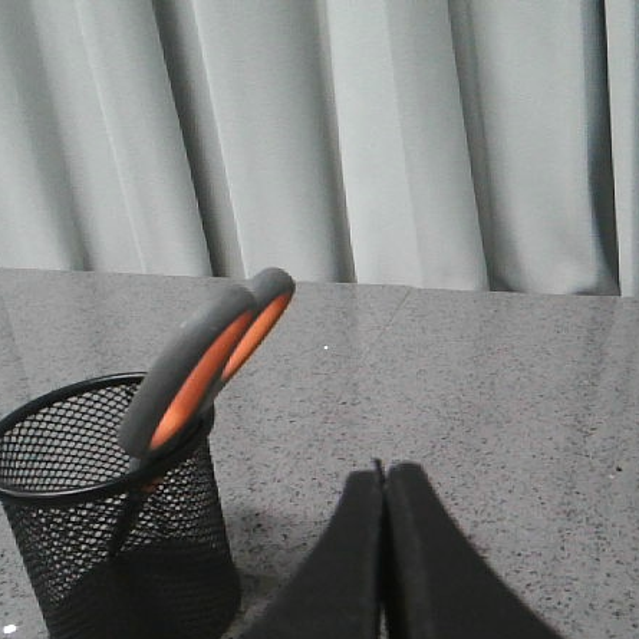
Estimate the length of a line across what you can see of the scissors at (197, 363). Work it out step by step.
Actual size ≈ 7.7 cm
Edges: (128, 455), (272, 267)
Size in pixels = √((272 - 128)² + (455 - 267)²) = 237 px
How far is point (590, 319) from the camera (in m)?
0.56
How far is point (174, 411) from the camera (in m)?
0.22
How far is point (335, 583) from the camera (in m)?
0.08
